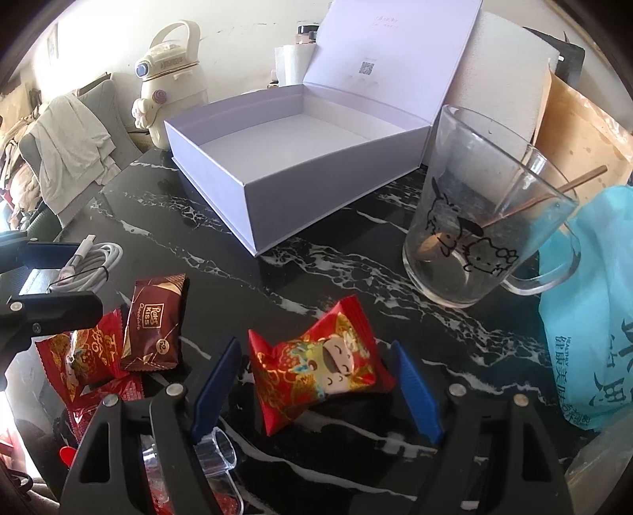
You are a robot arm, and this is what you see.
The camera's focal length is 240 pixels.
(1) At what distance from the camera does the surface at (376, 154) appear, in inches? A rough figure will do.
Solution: Around 7 inches
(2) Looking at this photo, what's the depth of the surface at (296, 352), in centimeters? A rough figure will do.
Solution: Around 10 centimeters
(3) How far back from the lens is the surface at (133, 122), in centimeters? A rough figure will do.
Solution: Around 66 centimeters
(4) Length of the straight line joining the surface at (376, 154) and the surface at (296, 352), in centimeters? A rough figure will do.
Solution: Around 16 centimeters
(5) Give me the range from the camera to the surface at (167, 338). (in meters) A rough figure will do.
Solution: Around 0.12 meters
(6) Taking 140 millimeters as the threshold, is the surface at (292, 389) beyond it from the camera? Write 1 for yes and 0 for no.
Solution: 0
